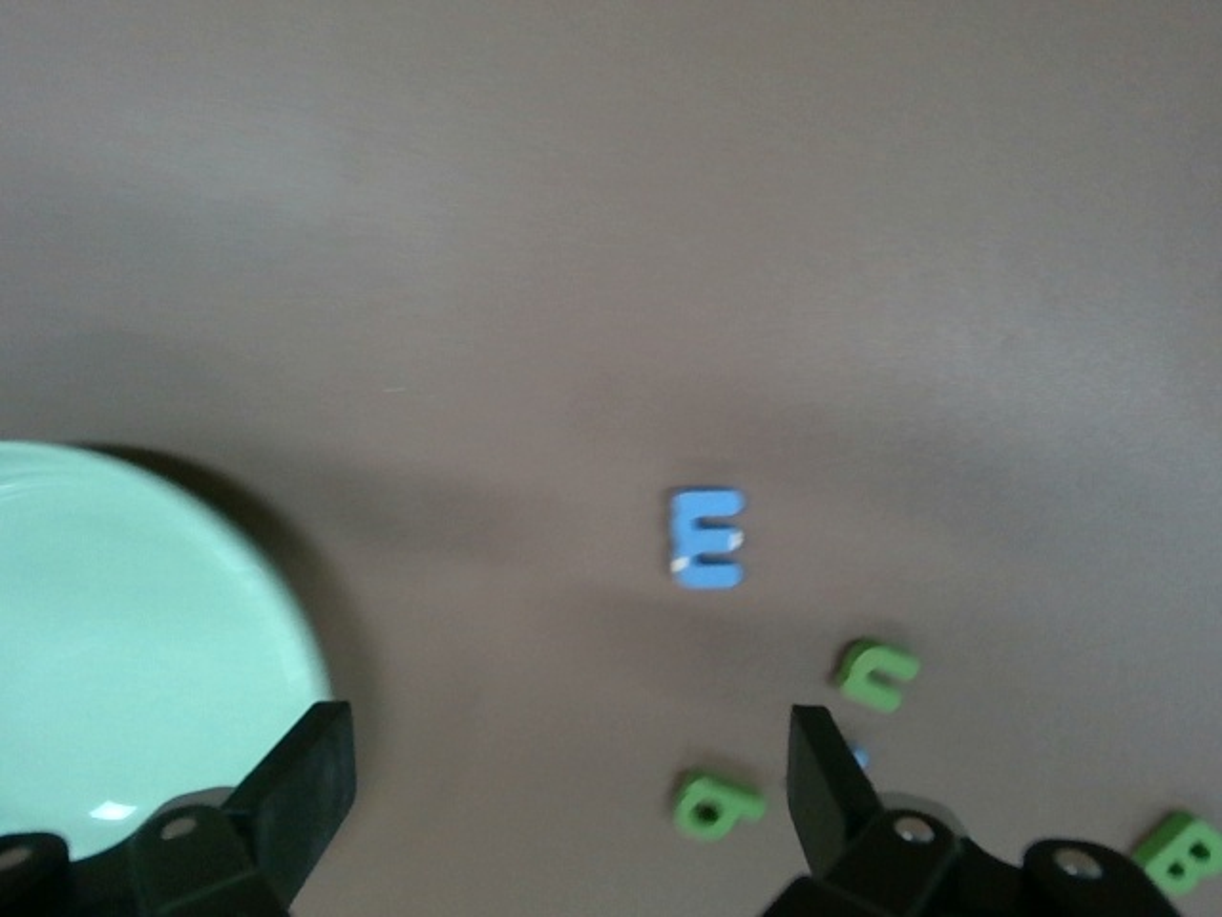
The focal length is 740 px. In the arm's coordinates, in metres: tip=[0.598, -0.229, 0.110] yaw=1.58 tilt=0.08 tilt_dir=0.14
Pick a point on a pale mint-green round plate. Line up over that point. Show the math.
Pale mint-green round plate: pixel (159, 654)
Where the gripper would land: (586, 580)
Error right in the picture ≈ -0.163 m
Error up in the picture ≈ -0.024 m
Picture right, in the arm's axes = (cos(yaw), sin(yaw)) = (cos(1.58), sin(1.58)) = (-0.009, 1.000)
Picture up, in the arm's axes = (-sin(yaw), cos(yaw)) = (-1.000, -0.009)
Move = error right × picture right + error up × picture up = -0.163 × (-0.009, 1.000) + (-0.024) × (-1.000, -0.009) = (0.025, -0.163) m
Goal = tip + move = (0.598, -0.229) + (0.025, -0.163) = (0.623, -0.392) m
Distance to move = √(0.025² + (-0.163)²) = 0.165 m
Lined up before the move (within 0.02 m)? 0.165 ≥ 0.02, so no
